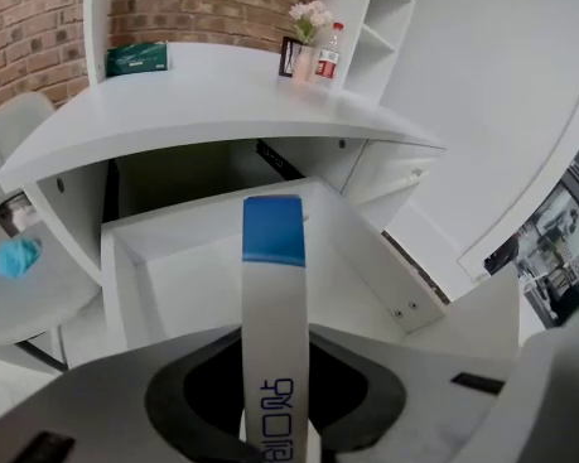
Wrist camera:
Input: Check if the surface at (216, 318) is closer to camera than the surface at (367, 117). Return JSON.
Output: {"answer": true}
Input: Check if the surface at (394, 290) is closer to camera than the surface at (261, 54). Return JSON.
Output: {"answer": true}
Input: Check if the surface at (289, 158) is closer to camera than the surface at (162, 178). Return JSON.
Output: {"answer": true}
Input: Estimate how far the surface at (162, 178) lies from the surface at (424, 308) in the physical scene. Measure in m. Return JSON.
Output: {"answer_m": 0.830}
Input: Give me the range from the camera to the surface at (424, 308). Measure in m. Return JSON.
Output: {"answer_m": 0.231}
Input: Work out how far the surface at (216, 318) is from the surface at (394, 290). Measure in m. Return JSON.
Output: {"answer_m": 0.255}
